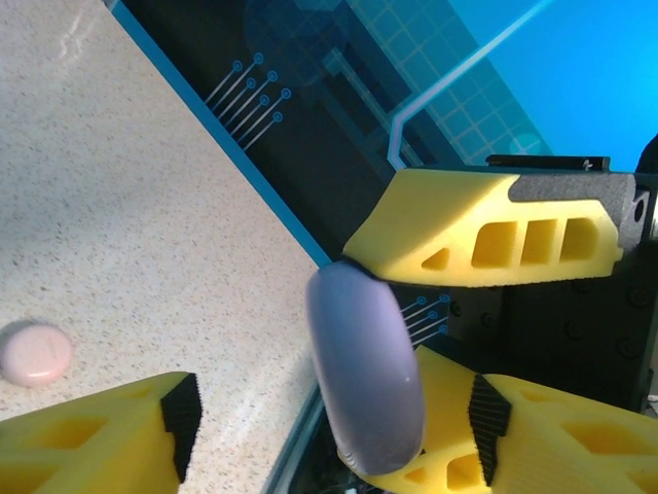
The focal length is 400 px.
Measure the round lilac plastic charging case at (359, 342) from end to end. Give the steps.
Real span ≈ 4.7 cm
Endpoints: (338, 261), (394, 470)
Span in the image = √((394 - 338)² + (470 - 261)²) = 216 px
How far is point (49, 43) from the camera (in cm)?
51.7
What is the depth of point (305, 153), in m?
0.72
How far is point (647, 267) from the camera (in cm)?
10.9
